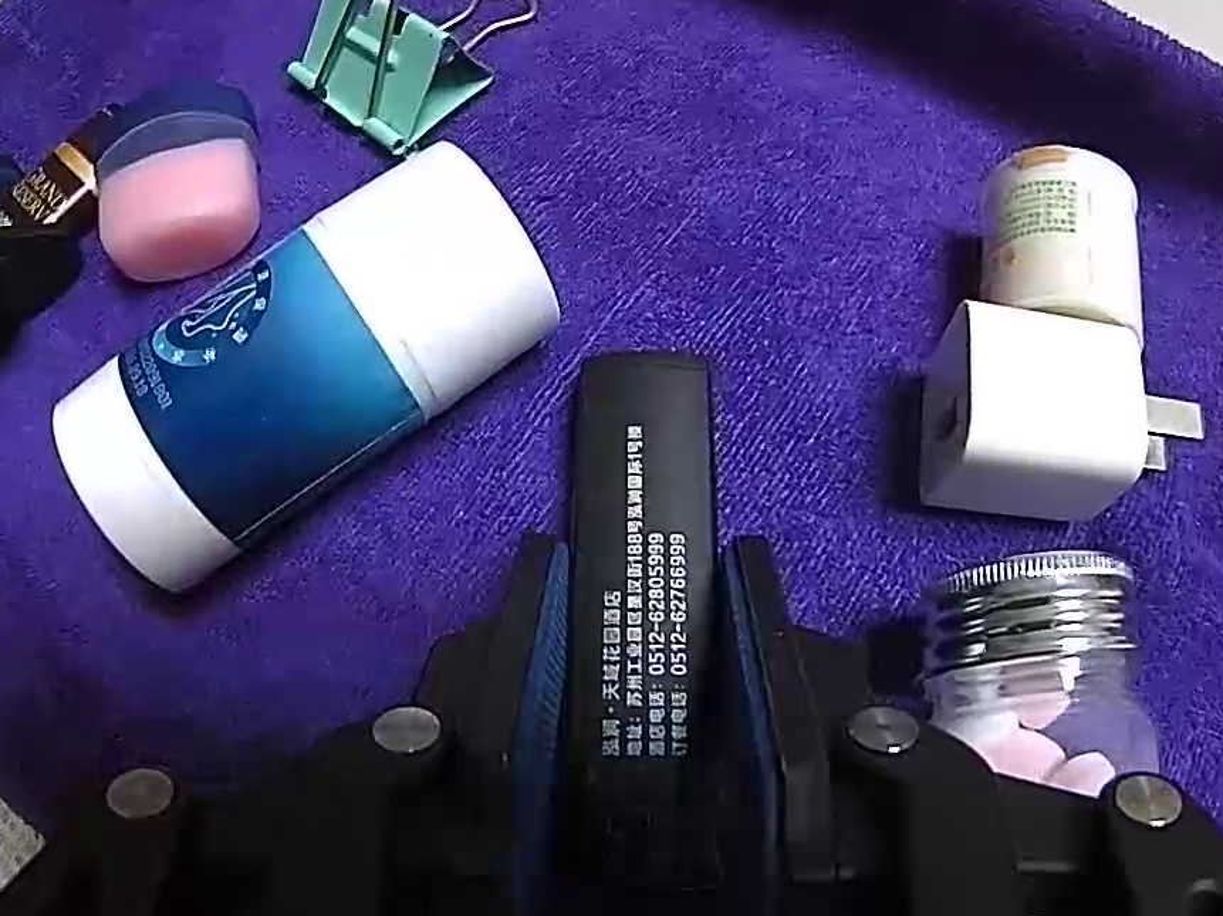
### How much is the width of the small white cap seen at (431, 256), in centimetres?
2.5 centimetres

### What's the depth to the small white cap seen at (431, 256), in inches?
That's 4.6 inches.

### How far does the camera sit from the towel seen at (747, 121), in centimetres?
Depth: 17.2 centimetres.

